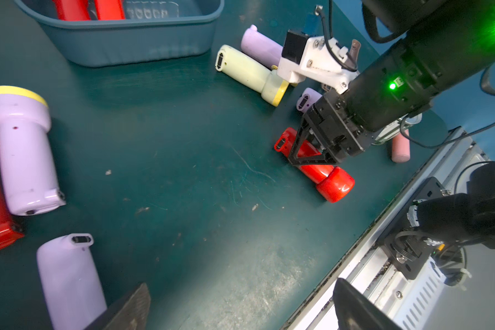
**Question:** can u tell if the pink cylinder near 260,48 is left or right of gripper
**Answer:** right

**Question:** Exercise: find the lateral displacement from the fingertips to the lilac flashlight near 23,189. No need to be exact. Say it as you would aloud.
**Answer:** nineteen centimetres left

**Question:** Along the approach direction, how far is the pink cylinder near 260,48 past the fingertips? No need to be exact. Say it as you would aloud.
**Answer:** thirty centimetres

